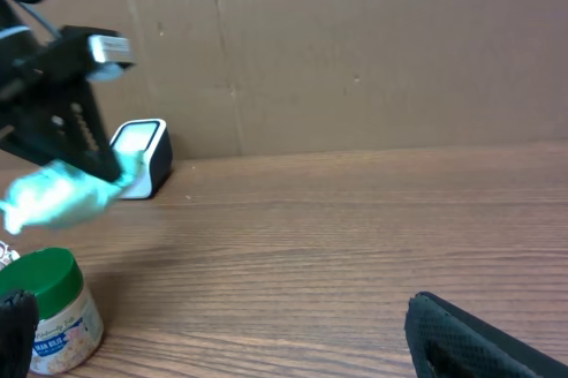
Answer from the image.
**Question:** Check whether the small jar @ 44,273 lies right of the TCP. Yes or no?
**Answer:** no

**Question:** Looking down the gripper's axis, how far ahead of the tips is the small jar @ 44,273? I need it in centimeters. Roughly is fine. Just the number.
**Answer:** 16

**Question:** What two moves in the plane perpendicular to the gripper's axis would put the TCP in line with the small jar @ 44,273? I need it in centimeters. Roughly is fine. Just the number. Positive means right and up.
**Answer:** -15, -12

